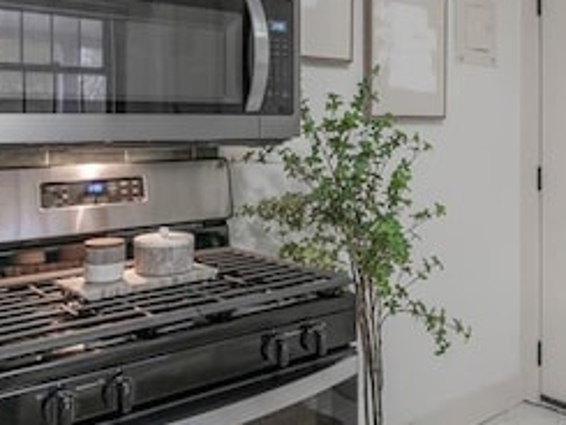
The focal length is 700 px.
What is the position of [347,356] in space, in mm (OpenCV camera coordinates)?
(160, 332, 1693)

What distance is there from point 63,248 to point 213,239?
420 millimetres

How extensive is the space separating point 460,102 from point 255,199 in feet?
3.53

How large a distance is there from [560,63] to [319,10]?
1225mm

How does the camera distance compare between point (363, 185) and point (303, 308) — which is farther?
point (363, 185)

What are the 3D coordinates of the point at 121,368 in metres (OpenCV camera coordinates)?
(-0.28, 0.27, 1.32)

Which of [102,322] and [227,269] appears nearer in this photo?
[102,322]

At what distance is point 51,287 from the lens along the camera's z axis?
165 centimetres

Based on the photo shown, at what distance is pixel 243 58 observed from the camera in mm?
1660

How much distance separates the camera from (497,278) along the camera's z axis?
3.00 metres

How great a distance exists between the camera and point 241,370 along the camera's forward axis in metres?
1.49

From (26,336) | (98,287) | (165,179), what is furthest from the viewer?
(165,179)

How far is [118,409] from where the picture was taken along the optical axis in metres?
1.33

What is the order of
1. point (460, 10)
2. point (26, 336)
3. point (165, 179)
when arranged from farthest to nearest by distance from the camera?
point (460, 10) → point (165, 179) → point (26, 336)

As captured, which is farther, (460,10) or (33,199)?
(460,10)

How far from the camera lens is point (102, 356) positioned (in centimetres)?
130

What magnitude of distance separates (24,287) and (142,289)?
0.28m

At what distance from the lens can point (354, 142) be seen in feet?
7.59

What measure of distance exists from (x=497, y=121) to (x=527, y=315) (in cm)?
89

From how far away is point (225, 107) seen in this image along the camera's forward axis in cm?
166

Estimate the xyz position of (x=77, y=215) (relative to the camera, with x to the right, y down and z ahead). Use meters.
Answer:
(-0.50, 0.00, 1.82)

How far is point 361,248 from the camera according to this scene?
1.96 metres

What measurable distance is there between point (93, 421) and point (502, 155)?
219 centimetres
